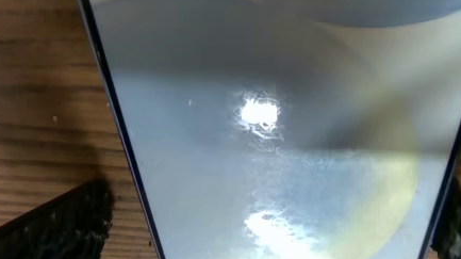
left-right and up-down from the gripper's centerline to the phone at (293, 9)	0.004 m to the right; 0.056 m up.
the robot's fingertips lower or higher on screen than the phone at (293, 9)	Lower.
